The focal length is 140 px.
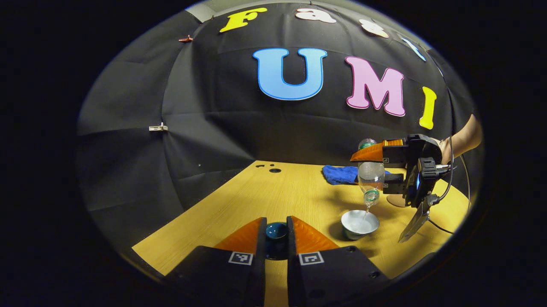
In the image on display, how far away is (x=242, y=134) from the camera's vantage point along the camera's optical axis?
66.8 cm

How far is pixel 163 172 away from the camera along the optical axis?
0.494 metres

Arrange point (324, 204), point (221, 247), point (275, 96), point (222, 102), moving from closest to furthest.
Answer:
point (221, 247), point (324, 204), point (275, 96), point (222, 102)

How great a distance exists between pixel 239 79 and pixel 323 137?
1.652ft

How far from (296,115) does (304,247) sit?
22.68 inches

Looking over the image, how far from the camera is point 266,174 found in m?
0.584

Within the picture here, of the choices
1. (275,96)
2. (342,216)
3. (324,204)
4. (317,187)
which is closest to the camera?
(342,216)

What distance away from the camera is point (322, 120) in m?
0.557

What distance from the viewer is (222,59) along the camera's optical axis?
0.480 metres

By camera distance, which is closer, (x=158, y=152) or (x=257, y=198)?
(x=257, y=198)

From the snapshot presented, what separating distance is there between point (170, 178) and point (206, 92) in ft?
1.720

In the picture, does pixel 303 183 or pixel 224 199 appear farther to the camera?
pixel 303 183

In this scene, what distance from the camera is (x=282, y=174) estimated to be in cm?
58.5

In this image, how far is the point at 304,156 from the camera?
2.199 ft

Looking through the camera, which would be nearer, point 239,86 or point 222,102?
point 239,86

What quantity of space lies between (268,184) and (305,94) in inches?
17.46

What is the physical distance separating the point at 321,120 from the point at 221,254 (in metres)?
0.611

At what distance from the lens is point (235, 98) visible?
57.7 cm

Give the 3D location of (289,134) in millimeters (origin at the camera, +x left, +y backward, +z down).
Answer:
(-73, -624, -122)

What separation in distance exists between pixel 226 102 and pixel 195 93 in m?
0.194

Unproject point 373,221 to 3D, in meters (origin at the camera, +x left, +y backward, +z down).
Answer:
(-0.192, -0.182, 0.141)

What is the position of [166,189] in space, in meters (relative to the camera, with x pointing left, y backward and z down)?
(0.523, -0.500, 0.182)

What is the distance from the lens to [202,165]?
67.6cm
